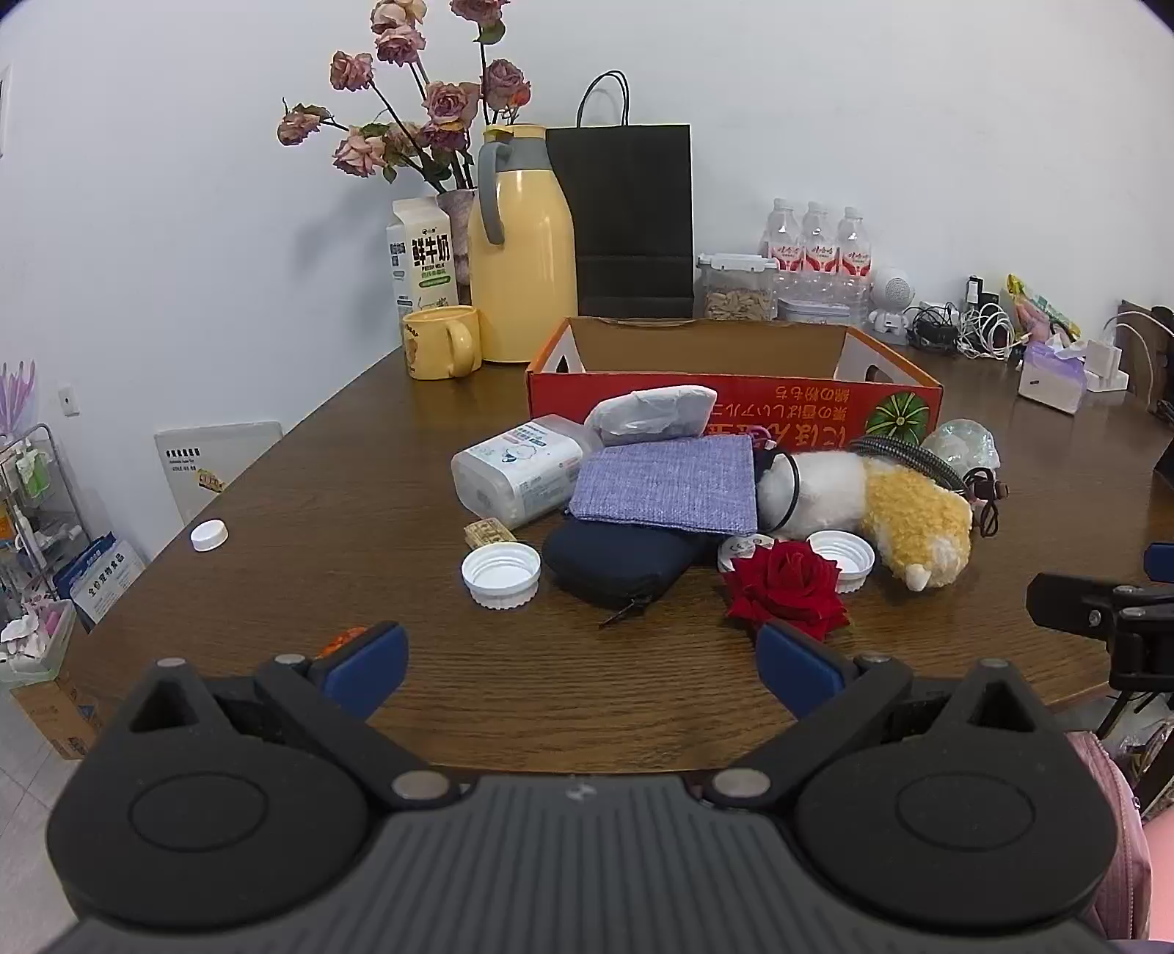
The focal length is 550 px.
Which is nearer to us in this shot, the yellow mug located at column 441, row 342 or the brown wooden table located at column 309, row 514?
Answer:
brown wooden table
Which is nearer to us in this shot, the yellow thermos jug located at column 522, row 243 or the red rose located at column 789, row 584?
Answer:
red rose
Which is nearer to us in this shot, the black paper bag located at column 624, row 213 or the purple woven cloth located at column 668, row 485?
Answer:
purple woven cloth
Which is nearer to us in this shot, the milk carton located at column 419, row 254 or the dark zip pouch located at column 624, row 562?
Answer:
dark zip pouch
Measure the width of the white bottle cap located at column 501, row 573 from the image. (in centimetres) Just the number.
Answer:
4.2
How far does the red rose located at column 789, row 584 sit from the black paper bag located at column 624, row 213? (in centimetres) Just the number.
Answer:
66.2
